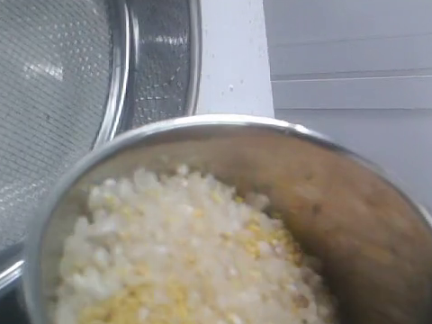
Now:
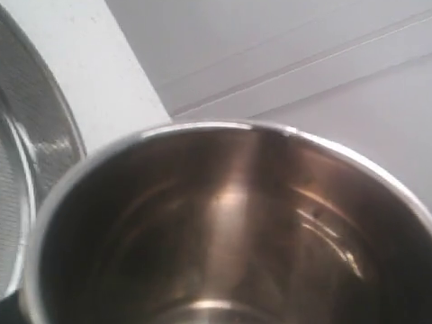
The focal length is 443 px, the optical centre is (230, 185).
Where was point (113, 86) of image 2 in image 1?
[233, 22]
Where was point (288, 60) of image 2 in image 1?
[400, 67]
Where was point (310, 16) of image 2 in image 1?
out of view
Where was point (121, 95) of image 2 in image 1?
[237, 35]
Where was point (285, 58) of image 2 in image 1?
[398, 64]
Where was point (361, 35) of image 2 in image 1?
out of view
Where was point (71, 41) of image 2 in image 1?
out of view
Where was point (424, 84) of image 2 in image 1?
out of view
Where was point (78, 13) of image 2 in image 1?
out of view
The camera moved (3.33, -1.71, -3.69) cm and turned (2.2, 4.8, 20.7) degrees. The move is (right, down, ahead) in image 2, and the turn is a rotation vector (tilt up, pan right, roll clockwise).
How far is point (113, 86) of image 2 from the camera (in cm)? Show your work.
Same point in image 1: (233, 22)
Lens distortion: small
Without the rotation = (233, 22) rotated by (-2.2, -4.8, -20.7) degrees = (142, 55)
Disparity in y = 55 - 86 = -31 px
Pixels from centre = 55 - 185 = -130 px
Depth = (focal length * move down - pixels from centre * move ahead) / disparity = (443 * (-1.71) - (-130) * (-3.69)) / (-31) = (-757.53 - 479.7) / (-31) = -1237.23 / (-31) = 39.9 cm
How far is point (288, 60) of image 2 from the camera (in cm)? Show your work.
Same point in image 1: (400, 67)
Lens distortion: small
Without the rotation = (400, 67) rotated by (-2.2, -4.8, -20.7) degrees = (310, 43)
Disparity in x = 310 - 288 = 22 px
Pixels from centre = 310 - 230 = 80 px
Depth = (focal length * move right - pixels from centre * move ahead) / disparity = (443 * 3.33 - 80 * (-3.69)) / 22 = (1475.19 - (-295.2)) / 22 = 1770.39 / 22 = 80.5 cm
